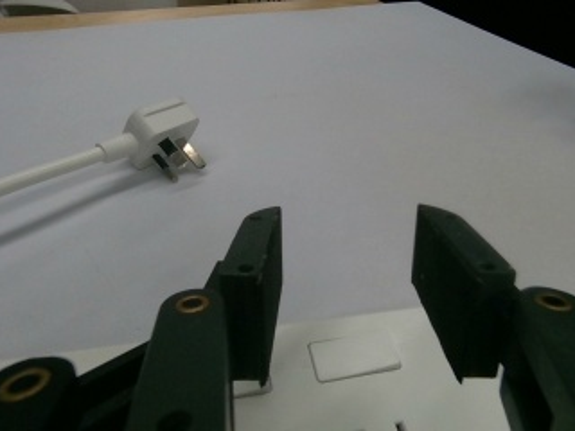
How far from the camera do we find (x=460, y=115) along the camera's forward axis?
1.094 feet

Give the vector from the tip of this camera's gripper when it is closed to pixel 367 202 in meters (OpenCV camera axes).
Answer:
(0.032, -0.016, 0.118)

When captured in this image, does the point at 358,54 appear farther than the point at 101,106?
Yes

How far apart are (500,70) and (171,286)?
441mm

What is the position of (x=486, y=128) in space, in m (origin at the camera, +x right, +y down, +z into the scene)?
(0.169, -0.074, 0.322)

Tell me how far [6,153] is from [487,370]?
25.2 centimetres

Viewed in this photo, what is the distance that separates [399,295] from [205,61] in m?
0.267

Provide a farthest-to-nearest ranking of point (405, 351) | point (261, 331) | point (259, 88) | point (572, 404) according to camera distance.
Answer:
point (259, 88), point (405, 351), point (261, 331), point (572, 404)

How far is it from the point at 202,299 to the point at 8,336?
0.390 feet

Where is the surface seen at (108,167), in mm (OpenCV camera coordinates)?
(-100, -27, 224)

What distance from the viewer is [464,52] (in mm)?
462

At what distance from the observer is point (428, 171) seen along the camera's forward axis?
26.3 cm

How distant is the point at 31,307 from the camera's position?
0.157 m

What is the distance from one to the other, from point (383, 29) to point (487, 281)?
49.1 cm

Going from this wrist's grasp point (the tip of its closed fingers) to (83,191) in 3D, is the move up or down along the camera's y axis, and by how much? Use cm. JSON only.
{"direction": "up", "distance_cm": 2.0}

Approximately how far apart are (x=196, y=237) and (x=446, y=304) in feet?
0.448

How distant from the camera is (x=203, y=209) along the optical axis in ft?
0.684

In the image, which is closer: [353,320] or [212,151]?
[353,320]

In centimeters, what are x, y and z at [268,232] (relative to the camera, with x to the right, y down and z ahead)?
(-0.4, 0.4, 8.9)

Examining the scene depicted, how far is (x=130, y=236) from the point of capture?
19.0 centimetres

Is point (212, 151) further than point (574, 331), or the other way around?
point (212, 151)

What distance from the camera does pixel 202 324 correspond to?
0.214 feet

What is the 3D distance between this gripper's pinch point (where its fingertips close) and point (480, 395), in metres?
0.071

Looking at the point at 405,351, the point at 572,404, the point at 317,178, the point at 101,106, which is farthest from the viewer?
the point at 101,106

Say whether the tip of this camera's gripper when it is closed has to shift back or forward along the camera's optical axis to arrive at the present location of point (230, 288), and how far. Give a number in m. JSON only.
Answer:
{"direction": "back", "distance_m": 0.039}

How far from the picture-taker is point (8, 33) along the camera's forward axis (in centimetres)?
33.4

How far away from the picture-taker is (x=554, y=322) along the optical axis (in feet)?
0.197
